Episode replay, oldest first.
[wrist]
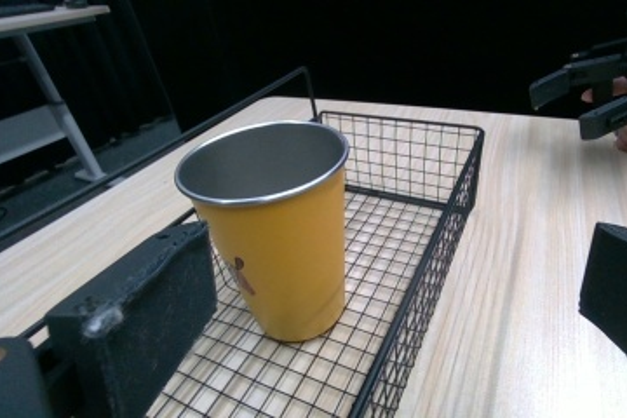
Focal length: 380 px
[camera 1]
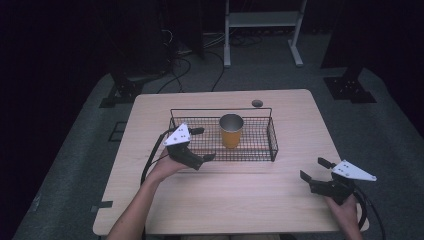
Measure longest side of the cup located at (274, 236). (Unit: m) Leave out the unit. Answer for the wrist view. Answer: 0.120
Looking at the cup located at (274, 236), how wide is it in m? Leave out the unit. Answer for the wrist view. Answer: 0.068
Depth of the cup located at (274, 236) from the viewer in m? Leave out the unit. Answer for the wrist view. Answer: 0.170
